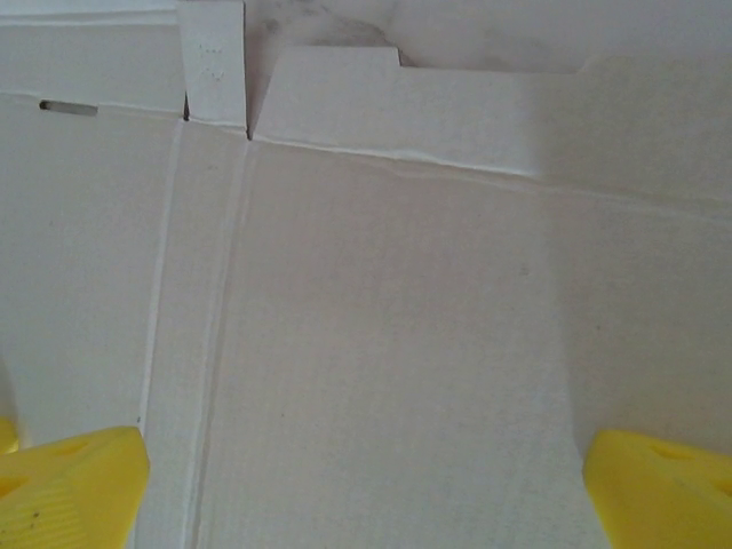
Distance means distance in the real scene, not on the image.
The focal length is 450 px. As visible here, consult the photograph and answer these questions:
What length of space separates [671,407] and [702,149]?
4.9 centimetres

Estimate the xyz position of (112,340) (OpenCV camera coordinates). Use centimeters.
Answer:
(-9.6, 2.4, 17.0)

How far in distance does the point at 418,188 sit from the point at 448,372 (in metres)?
0.045

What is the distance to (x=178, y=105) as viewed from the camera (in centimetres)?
14.4

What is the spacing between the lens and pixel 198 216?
0.144m

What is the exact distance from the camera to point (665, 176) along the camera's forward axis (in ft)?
0.278

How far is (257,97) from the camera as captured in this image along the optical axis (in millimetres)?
129

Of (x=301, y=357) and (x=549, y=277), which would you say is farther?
(x=301, y=357)

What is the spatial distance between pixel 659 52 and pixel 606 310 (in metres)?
0.050

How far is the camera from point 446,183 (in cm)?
10.5

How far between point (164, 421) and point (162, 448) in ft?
0.034

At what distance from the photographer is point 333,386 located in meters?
0.124

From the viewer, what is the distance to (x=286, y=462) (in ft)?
0.439

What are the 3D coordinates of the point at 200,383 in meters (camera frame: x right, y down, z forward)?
(-0.055, 0.035, 0.149)

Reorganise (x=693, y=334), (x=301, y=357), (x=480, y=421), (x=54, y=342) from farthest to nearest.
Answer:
(x=54, y=342) → (x=301, y=357) → (x=480, y=421) → (x=693, y=334)

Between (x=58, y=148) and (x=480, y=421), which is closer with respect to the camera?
(x=480, y=421)

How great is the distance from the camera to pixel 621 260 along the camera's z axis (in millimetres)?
89

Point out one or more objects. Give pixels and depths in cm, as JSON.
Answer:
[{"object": "card", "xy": [400, 332], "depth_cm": 11.3}]
